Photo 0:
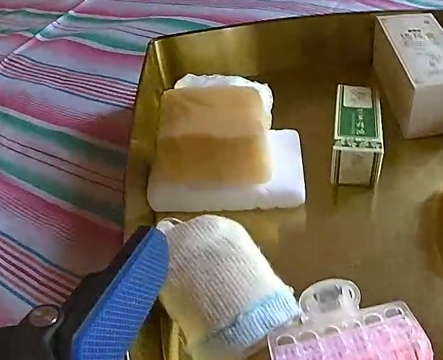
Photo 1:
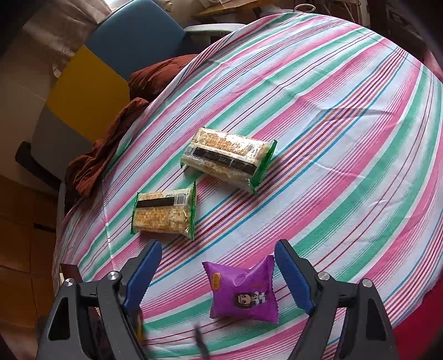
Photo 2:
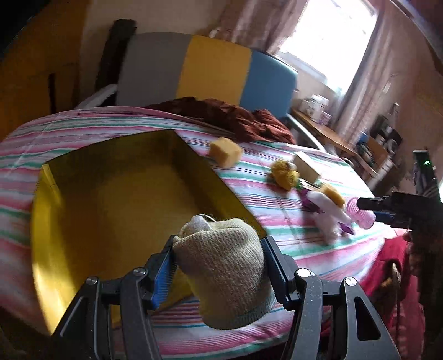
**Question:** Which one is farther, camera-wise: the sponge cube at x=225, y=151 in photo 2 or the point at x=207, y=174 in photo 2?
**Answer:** The farther one is the sponge cube at x=225, y=151 in photo 2.

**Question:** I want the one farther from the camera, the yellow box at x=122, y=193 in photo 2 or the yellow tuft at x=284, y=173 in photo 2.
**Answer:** I'd go with the yellow tuft.

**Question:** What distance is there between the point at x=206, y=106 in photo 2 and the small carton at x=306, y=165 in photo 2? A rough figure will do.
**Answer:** ~34 cm

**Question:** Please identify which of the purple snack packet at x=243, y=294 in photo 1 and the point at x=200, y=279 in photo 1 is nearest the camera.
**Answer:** That's the purple snack packet at x=243, y=294 in photo 1.

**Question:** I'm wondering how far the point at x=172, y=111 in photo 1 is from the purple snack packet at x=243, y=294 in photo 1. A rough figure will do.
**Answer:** Best guess: 29 cm.

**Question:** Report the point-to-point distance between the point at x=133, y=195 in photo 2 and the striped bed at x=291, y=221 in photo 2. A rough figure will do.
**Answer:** Estimated: 29 cm.

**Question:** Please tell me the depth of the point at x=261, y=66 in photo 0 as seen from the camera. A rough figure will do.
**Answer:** Around 34 cm.

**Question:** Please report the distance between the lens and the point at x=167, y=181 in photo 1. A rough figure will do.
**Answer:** Estimated at 22 cm.

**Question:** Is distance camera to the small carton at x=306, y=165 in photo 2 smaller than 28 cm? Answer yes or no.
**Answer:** no

